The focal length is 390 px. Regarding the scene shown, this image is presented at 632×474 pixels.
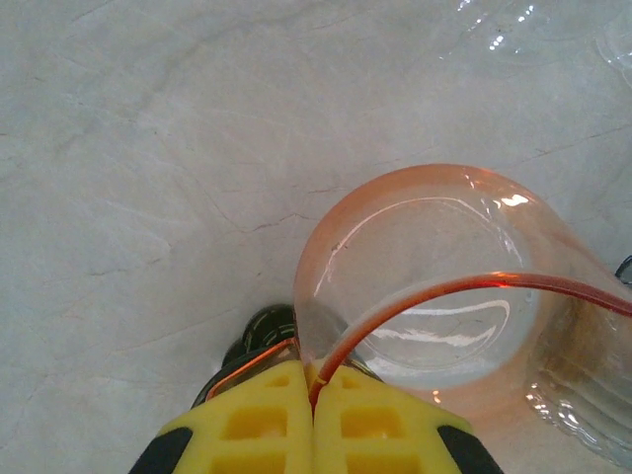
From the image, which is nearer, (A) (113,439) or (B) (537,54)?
(B) (537,54)

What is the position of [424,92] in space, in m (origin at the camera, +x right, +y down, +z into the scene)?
(0.071, -0.091, 0.240)

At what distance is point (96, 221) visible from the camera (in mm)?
245

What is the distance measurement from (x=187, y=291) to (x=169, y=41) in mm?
155

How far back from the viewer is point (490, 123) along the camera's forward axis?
0.244 meters

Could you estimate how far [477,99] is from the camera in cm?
24.2

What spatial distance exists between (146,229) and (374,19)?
192mm

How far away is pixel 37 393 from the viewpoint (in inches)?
10.23

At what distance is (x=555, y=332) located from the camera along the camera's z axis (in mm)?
152

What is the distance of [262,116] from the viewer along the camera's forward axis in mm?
239

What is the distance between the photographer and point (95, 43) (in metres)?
0.230

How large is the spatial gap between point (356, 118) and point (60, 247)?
20.6cm

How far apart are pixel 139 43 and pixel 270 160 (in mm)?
104

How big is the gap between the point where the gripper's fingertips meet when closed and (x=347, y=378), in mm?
15

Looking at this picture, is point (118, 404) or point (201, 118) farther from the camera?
point (118, 404)

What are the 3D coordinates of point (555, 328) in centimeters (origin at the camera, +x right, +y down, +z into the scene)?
(9.7, 3.6, 15.2)

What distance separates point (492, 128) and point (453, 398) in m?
0.173

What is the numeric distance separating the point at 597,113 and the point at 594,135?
0.046 feet

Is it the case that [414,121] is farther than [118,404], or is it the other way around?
[118,404]

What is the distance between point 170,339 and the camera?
0.845 ft

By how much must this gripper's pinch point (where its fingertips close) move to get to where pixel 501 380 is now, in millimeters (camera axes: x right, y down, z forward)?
(74, 21, 59)

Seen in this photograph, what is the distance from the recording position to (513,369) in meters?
0.152

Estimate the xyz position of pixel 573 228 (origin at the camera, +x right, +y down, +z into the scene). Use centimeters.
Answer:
(17.5, -0.6, 25.5)

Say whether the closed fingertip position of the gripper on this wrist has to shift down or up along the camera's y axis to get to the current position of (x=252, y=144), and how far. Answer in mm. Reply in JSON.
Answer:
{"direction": "up", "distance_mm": 93}

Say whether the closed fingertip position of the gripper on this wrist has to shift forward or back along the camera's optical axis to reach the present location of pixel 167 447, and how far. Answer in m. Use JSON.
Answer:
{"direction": "back", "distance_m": 0.036}
